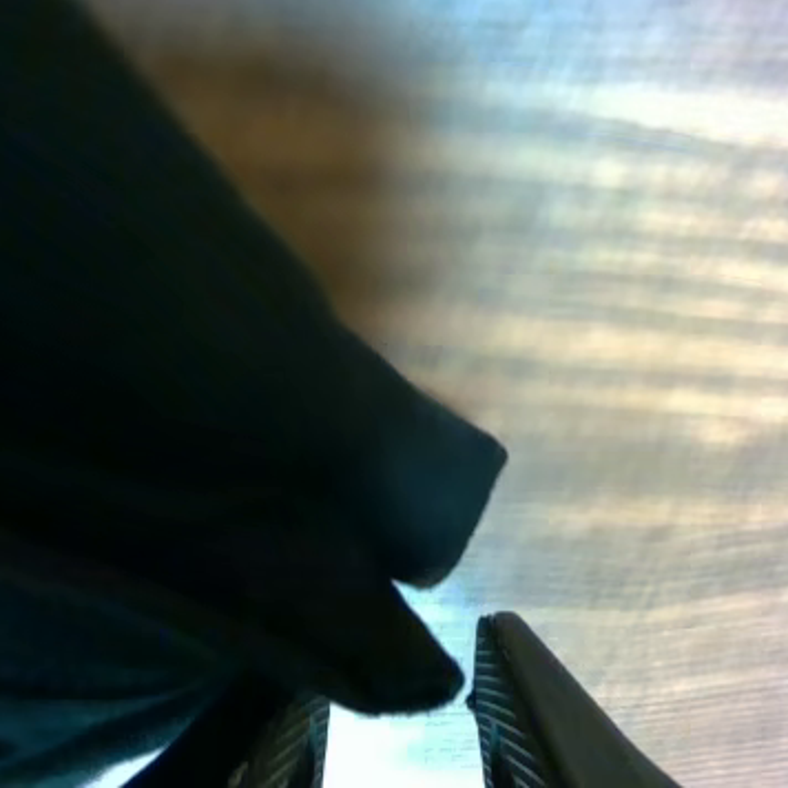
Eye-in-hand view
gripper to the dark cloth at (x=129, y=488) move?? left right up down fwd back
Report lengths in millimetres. left by 41 mm; up by 11 mm; forward by 21 mm
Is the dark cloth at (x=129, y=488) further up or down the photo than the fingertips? up
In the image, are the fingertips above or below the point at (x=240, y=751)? above
